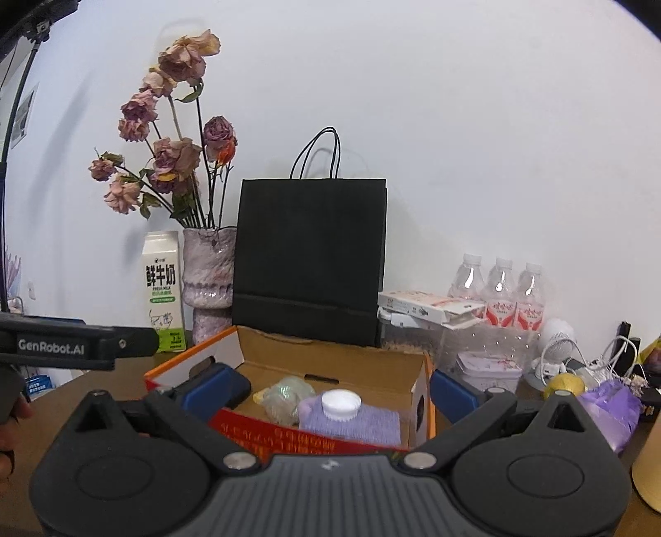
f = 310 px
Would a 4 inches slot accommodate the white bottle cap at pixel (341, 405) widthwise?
yes
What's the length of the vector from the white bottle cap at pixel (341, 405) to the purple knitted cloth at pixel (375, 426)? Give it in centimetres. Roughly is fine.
around 4 centimetres
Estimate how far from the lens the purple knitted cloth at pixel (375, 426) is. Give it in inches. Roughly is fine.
around 12 inches
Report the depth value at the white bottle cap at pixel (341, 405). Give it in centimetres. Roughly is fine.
around 30 centimetres
